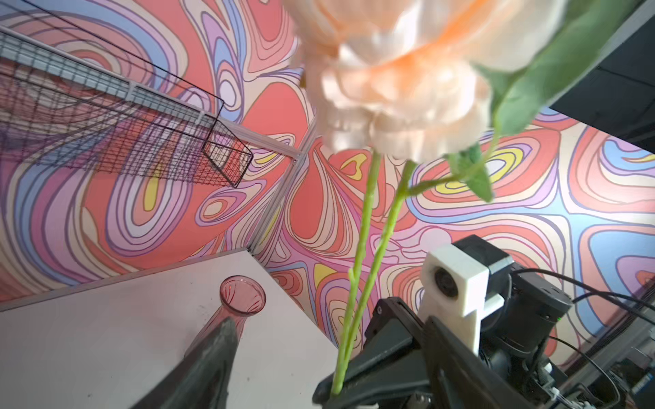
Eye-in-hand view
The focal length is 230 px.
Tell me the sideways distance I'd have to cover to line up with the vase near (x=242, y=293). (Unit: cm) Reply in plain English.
Should be 18.0 centimeters to the left.
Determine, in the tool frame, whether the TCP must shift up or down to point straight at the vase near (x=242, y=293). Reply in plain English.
Move down.
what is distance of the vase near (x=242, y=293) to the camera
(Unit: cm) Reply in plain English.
I'd say 48.3 centimeters.
